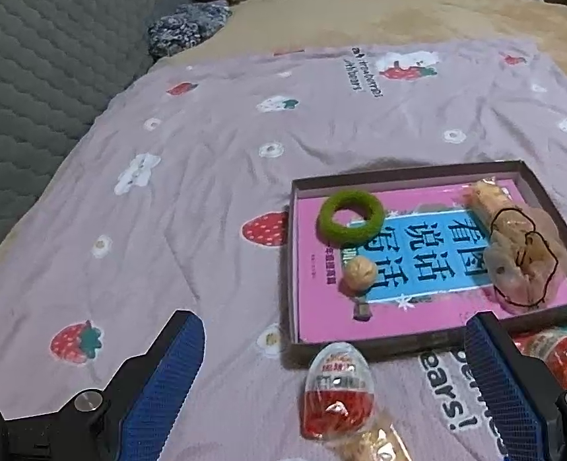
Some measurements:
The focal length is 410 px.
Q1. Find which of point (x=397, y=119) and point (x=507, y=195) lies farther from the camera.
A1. point (x=397, y=119)

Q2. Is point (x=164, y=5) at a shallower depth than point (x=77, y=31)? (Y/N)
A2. N

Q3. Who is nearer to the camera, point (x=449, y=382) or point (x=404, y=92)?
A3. point (x=449, y=382)

